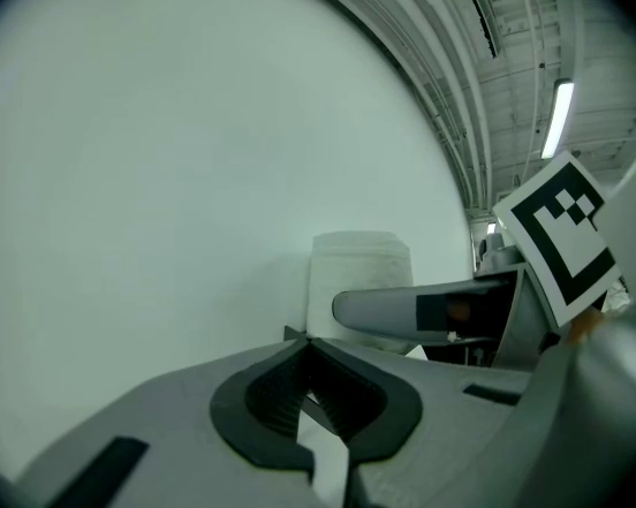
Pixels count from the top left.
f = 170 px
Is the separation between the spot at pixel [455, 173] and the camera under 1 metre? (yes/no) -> no
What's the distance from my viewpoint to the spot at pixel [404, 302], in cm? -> 8.8 centimetres
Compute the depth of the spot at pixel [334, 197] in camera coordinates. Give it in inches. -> 9.5 inches
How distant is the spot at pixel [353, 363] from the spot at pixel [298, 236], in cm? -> 14.5 centimetres
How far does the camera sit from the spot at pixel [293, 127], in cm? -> 20.3 centimetres
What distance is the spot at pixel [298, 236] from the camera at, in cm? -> 19.4 centimetres
